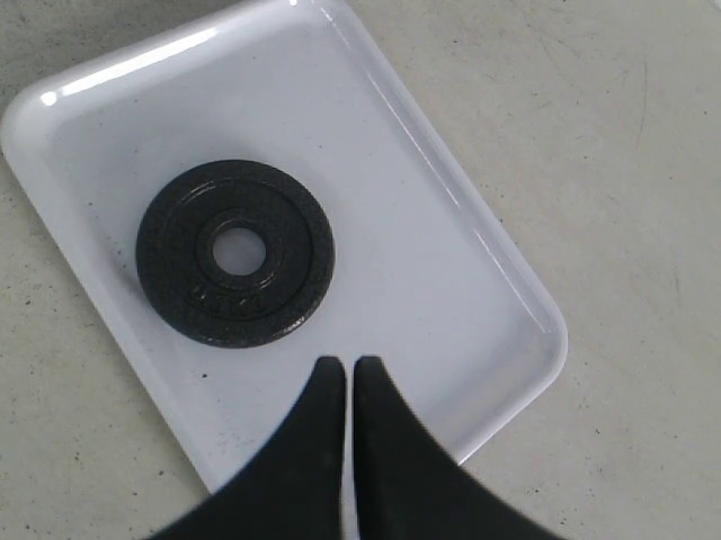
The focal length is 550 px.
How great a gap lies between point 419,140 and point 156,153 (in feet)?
0.472

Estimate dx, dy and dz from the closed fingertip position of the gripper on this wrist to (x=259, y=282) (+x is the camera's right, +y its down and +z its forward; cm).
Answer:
(-4.6, -1.5, 14.3)

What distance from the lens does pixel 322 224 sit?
27.8 centimetres

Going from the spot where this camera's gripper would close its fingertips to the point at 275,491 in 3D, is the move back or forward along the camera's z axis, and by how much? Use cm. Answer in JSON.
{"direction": "back", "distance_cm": 5.1}

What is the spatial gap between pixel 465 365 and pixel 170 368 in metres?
0.148

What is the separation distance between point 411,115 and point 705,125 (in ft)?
0.737

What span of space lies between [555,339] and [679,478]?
0.104 m

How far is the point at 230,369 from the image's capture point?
26.1 cm

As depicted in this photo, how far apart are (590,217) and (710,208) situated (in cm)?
9.5

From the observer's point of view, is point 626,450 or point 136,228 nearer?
point 136,228

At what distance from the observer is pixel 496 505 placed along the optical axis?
0.066 meters

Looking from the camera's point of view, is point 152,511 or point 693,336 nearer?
point 152,511

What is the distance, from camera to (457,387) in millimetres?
290

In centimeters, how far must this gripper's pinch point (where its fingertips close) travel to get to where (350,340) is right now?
16.1

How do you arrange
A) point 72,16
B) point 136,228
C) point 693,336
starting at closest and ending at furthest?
1. point 136,228
2. point 72,16
3. point 693,336

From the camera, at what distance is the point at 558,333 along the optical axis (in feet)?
1.007

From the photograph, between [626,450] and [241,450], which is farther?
[626,450]

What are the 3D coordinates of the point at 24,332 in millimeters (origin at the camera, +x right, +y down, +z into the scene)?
(-145, 37, 244)

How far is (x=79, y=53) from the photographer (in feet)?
0.936

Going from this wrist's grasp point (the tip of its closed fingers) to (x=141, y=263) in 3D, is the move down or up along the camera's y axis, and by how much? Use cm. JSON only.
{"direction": "up", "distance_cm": 2.4}

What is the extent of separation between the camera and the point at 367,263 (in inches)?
11.60

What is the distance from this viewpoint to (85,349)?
24.8cm

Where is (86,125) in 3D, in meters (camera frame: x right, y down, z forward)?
(-0.133, -0.059, 0.274)

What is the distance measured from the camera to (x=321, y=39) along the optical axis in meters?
0.326

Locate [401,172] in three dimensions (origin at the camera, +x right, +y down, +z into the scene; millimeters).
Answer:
(24, -42, 315)

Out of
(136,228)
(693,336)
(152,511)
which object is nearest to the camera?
(152,511)

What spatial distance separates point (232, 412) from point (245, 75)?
177mm
